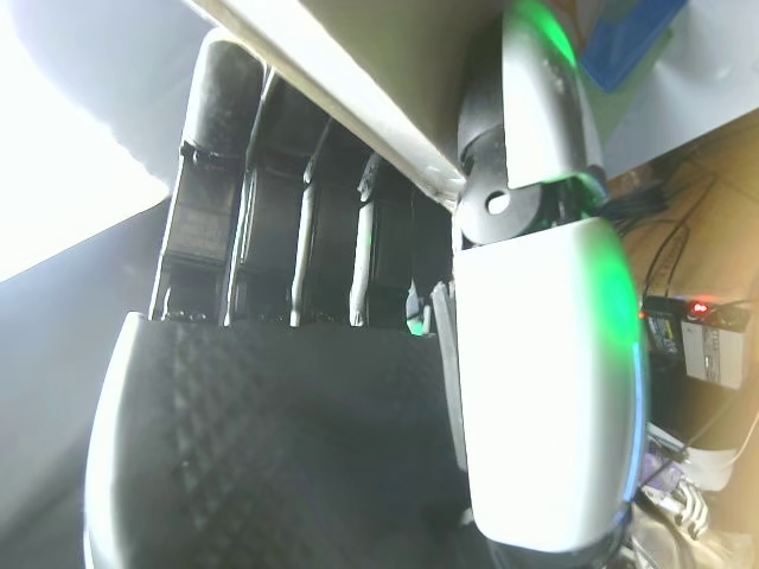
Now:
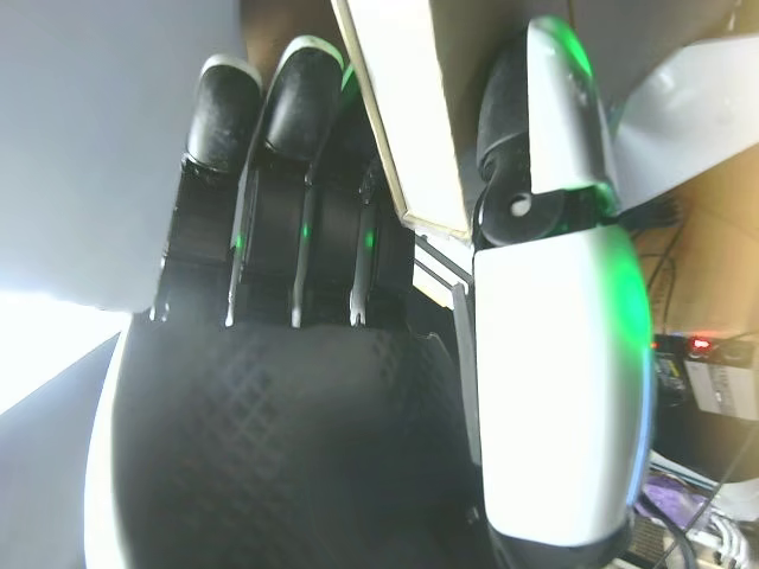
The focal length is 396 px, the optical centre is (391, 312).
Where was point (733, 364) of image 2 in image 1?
[727, 328]
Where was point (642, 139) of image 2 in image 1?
[677, 79]
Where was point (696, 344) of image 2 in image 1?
[695, 308]
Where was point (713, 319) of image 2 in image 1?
[715, 285]
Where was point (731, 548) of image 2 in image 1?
[692, 512]
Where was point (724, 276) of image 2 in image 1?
[733, 247]
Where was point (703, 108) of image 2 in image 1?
[743, 51]
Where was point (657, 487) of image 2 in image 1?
hidden
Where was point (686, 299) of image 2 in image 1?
[692, 265]
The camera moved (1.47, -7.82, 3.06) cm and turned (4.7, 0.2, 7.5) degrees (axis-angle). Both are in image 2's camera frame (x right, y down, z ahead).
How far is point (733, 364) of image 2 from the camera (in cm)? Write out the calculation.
In image 1: (727, 328)
Lens distortion: too large to triangulate
Depth by eye ≈ 62.5 cm
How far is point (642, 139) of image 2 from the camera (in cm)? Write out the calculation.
In image 1: (677, 79)
Lens distortion: too large to triangulate
Depth by eye ≈ 43.5 cm
